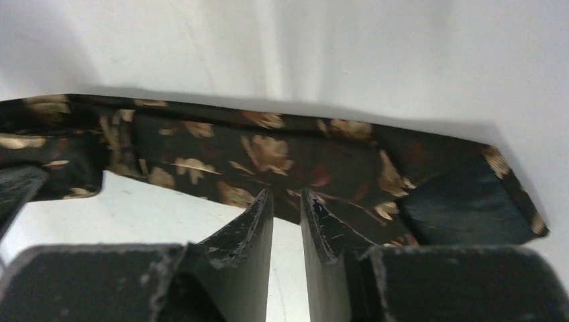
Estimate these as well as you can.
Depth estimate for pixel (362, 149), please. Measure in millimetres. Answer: 155
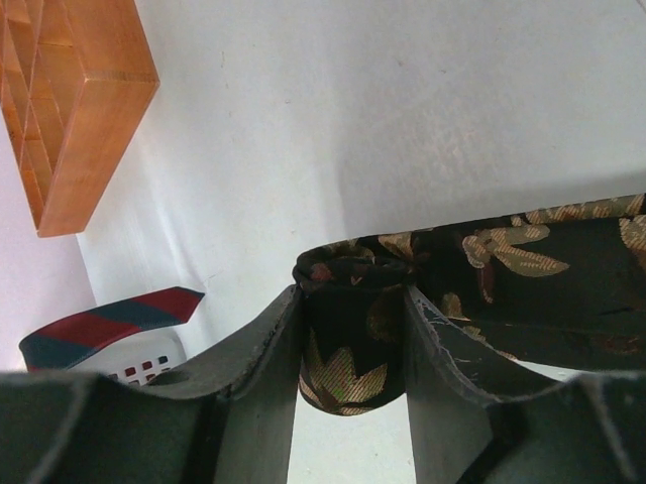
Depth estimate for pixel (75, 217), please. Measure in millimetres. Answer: 527
